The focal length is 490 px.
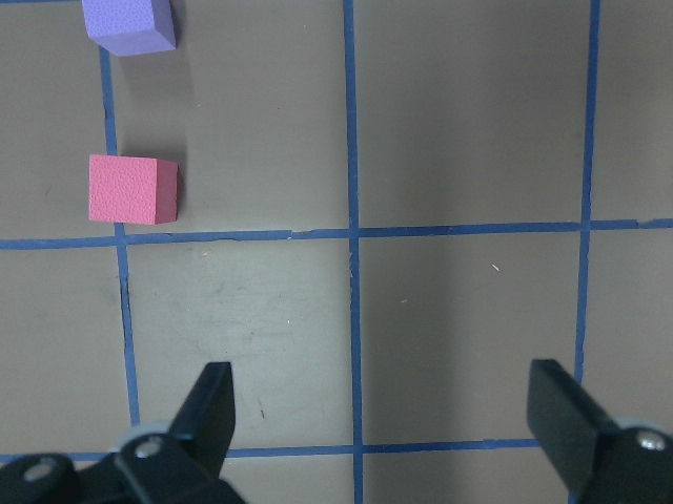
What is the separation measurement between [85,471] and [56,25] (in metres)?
0.513

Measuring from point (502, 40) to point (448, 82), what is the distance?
0.217 ft

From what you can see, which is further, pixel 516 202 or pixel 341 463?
pixel 341 463

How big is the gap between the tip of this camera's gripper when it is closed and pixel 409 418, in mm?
410

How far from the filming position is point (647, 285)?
0.522 metres

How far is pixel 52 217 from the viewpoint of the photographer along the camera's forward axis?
50.0 cm

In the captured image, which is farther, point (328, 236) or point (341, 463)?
point (341, 463)

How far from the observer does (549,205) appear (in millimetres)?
508

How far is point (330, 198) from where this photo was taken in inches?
19.79

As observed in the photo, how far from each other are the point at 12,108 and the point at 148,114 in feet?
0.445

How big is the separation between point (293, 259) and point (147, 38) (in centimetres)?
24.6

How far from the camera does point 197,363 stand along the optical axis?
52.4cm

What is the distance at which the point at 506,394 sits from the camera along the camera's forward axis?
1.757ft

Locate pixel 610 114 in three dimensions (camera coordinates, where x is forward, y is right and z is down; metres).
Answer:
(0.497, 0.269, -0.138)

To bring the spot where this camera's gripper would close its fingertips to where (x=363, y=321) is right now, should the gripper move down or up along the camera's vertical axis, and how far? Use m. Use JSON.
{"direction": "down", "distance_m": 0.037}

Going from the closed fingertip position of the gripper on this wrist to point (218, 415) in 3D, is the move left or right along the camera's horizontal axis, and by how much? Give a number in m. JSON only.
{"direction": "left", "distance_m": 0.044}

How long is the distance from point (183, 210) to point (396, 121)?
0.770 feet

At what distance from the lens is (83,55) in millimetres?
480

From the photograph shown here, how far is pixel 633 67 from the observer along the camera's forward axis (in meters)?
0.491

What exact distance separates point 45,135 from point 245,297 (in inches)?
10.09

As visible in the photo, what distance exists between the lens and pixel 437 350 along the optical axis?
527 mm

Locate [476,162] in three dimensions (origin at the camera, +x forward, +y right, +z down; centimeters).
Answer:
(50.0, 13.4, -9.0)

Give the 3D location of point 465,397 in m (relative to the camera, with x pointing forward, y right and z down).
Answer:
(0.535, 0.131, 0.160)

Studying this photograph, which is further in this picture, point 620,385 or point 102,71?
point 620,385

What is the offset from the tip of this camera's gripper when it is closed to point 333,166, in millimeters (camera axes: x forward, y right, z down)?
(339, -23, -124)
